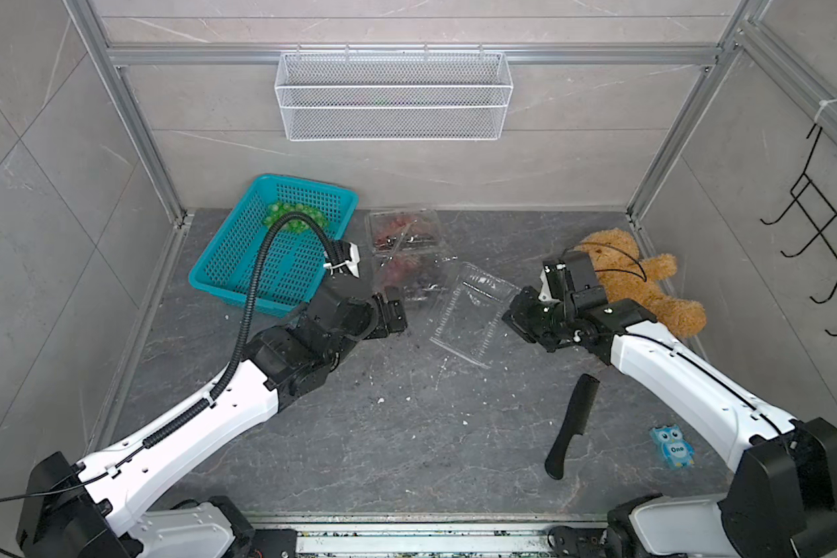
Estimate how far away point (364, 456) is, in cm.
85.3
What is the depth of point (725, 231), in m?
0.97
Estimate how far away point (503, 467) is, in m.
0.84
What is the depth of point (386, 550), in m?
0.77
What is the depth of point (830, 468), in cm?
42.6
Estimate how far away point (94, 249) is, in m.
0.93
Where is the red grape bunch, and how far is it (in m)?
(408, 234), 1.084 m
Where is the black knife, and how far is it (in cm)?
(554, 465), 84.0 cm
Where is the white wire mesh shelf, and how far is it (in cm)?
(425, 83), 93.8 cm
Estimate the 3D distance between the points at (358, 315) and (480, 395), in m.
0.46
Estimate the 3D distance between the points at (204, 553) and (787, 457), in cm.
63.5
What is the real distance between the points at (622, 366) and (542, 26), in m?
0.65
